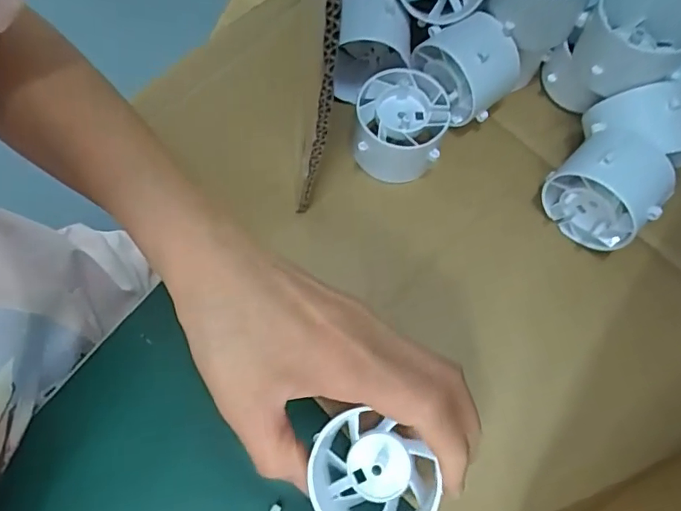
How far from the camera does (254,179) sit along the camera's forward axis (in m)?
0.29

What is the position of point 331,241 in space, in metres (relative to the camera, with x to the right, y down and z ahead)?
(-0.005, -0.007, 0.273)

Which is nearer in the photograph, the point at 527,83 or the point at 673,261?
the point at 673,261

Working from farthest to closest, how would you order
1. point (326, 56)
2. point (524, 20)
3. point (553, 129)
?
1. point (553, 129)
2. point (524, 20)
3. point (326, 56)

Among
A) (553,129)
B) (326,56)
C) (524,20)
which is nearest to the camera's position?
(326,56)

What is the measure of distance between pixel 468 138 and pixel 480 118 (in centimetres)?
1.5

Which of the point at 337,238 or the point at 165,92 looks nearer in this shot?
the point at 337,238

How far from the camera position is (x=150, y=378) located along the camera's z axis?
10.41 inches

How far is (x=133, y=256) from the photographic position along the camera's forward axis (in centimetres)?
44.4

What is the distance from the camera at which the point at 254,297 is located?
0.19 metres

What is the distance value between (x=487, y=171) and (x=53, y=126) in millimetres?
219

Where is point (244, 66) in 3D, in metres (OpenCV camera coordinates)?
(-0.056, -0.110, 0.296)

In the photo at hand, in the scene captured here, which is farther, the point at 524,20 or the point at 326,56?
the point at 524,20

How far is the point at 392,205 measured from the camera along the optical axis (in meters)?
0.28

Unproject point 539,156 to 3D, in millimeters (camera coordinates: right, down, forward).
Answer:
(113, -56, 288)

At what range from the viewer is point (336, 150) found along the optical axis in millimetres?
285

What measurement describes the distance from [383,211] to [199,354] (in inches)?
5.24

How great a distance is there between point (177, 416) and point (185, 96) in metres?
0.18

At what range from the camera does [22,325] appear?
202 millimetres

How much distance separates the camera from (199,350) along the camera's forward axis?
193 millimetres

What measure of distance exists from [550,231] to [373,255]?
0.10 metres

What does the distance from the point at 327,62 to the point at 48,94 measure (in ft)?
0.45

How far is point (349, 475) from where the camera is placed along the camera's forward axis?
0.21m
